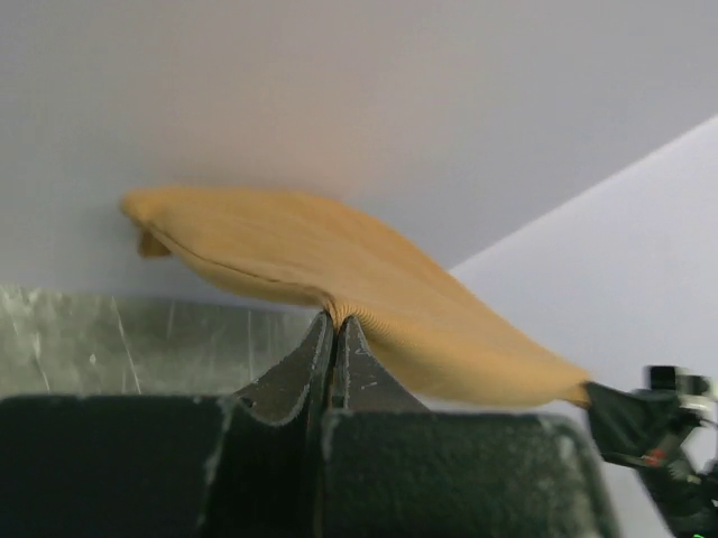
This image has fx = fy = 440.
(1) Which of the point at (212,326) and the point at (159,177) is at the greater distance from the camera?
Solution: point at (212,326)
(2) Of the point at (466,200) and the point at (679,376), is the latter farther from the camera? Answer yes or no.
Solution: No
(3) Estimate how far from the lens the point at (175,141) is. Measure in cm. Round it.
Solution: 40
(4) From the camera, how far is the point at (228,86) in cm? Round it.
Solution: 37
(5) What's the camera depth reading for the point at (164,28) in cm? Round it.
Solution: 31
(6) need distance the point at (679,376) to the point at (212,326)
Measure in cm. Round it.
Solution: 63
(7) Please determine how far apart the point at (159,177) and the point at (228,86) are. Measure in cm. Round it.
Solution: 13
